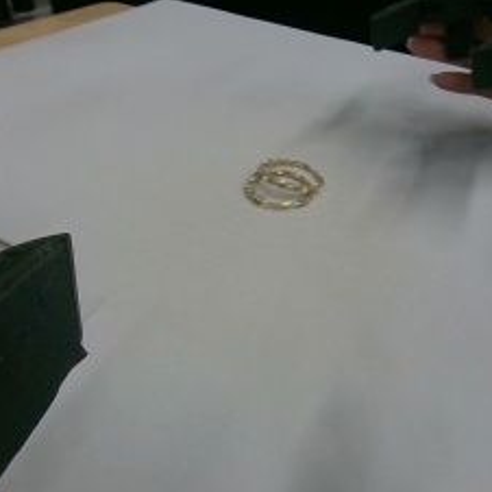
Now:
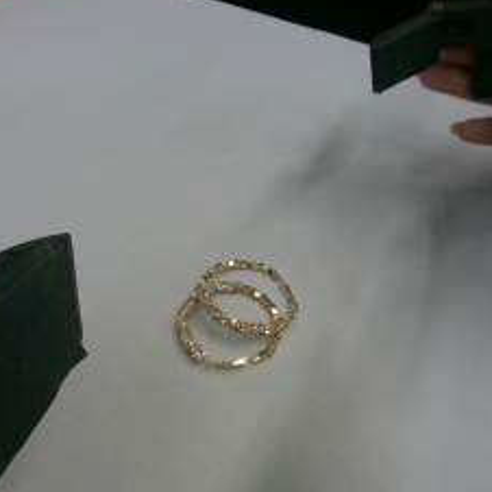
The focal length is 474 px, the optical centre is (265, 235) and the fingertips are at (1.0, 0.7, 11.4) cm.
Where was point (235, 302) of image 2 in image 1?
[282, 178]
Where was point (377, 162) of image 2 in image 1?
[384, 117]
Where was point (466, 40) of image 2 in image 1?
[438, 17]
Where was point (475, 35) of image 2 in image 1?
[444, 14]
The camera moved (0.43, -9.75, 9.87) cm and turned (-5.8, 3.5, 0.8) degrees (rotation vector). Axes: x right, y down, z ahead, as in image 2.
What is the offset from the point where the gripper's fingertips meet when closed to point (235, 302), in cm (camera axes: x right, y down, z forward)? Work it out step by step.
In image 1: (282, 178)
Lens distortion: small
Without the rotation = (282, 178) rotated by (5.8, -3.5, -0.8) degrees = (252, 129)
Disparity in y = 129 − 302 = -173 px
Pixels from centre = 129 − 235 = -106 px
Depth = (focal length × move down − pixels from centre × move ahead) ÷ disparity = (474 × (-9.75) − (-106) × 9.87) ÷ (-173) = (-4621.5 − (-1046.22)) ÷ (-173) = -3575.28 ÷ (-173) = 20.7 cm
Right of the camera = (x − centre x) × depth ÷ focal length = (235 − 265) × 20.7 ÷ 474 = -1.3 cm
Down from the camera = (y − centre y) × depth ÷ focal length = (302 − 235) × 20.7 ÷ 474 = 2.9 cm
From the fingertips = (right, down, depth) − fingertips = (-1.3, 2.9, 20.7) − (1.0, 0.7, 11.4) = (-2.3, 2.2, 9.3) cm
Between the fingers? no
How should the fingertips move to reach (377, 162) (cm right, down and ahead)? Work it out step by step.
In image 1: (384, 117)
Lens distortion: small
Without the rotation = (384, 117) rotated by (5.8, -3.5, -0.8) degrees = (355, 65)
Disparity in y = 65 − 162 = -97 px
Pixels from centre = 65 − 235 = -170 px
Depth = (focal length × move down − pixels from centre × move ahead) ÷ disparity = (474 × (-9.75) − (-170) × 9.87) ÷ (-97) = (-4621.5 − (-1677.9)) ÷ (-97) = -2943.6 ÷ (-97) = 30.3 cm
Right of the camera = (x − centre x) × depth ÷ focal length = (377 − 265) × 30.3 ÷ 474 = 7.2 cm
Down from the camera = (y − centre y) × depth ÷ focal length = (162 − 235) × 30.3 ÷ 474 = -4.7 cm
From the fingertips = (right, down, depth) − fingertips = (7.2, -4.7, 30.3) − (1.0, 0.7, 11.4) = (6.2, -5.4, 18.9) cm
Between the fingers? no
